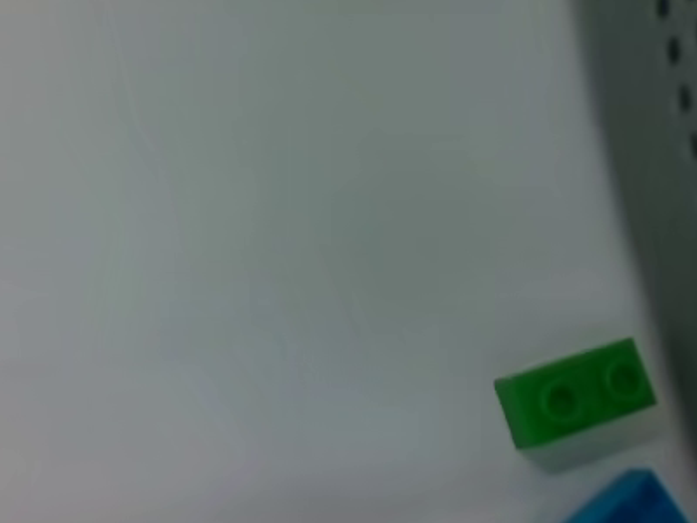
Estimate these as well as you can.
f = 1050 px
distance camera to the spot at pixel (269, 100) - 9.4 in
the spot at pixel (689, 347) range from camera - 9.4 in
viewer distance to the spot at pixel (356, 206) - 9.5 in
the spot at pixel (669, 302) depth estimate - 9.5 in
camera range to the spot at pixel (429, 51) - 10.0 in
distance from the spot at pixel (504, 520) to the spot at pixel (429, 51) - 4.3 in
the spot at pixel (389, 101) camera range - 9.8 in
camera range to the spot at pixel (504, 520) - 9.4 in
